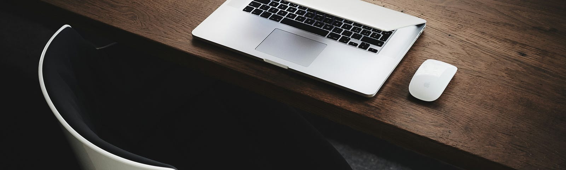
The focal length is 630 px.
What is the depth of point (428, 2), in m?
1.46
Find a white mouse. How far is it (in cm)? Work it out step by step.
Pixel: (431, 80)
Edges: (413, 95), (450, 64)
Size in the image = √((450 − 413)² + (95 − 64)²) = 48 px
Physical size ≈ 9.2 cm
Distance from the camera = focal length × physical size ÷ size in the image = 630 × 9.2 ÷ 48 = 120.8 cm
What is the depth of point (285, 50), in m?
1.30
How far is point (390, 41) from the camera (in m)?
1.30
